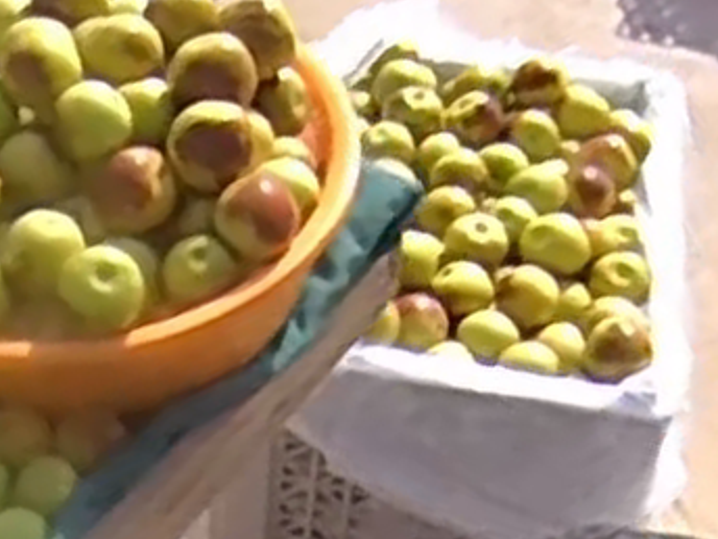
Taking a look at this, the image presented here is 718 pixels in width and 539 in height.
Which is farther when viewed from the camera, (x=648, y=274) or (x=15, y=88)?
(x=648, y=274)

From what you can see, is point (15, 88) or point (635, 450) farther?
point (635, 450)

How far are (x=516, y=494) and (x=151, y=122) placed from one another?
16.91 inches

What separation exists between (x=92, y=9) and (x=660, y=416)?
0.450 metres

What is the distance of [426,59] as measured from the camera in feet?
4.380

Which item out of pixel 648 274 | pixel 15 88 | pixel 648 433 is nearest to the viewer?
pixel 15 88

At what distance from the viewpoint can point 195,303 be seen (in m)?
0.692

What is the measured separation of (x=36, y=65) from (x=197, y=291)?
5.34 inches

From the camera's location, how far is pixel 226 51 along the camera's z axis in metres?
0.734

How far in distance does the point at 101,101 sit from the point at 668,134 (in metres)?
0.679

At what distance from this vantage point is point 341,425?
1034mm

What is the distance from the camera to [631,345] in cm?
104.3

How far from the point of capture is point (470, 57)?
1337 mm

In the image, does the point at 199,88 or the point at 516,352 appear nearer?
the point at 199,88

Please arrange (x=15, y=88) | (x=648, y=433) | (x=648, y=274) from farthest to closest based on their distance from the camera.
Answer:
(x=648, y=274)
(x=648, y=433)
(x=15, y=88)

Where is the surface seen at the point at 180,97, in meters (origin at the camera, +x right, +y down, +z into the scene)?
(-0.085, -0.082, 0.736)

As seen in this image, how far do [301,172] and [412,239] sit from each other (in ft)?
1.298

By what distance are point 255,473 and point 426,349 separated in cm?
16.9

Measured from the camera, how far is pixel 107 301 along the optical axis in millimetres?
654

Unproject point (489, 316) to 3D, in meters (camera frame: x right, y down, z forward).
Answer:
(0.086, 0.032, 1.071)

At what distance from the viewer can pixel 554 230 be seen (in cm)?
112.6

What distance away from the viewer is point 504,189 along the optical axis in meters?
1.206

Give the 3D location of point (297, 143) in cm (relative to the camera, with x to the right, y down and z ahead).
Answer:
(-3.1, -6.2, 76.5)
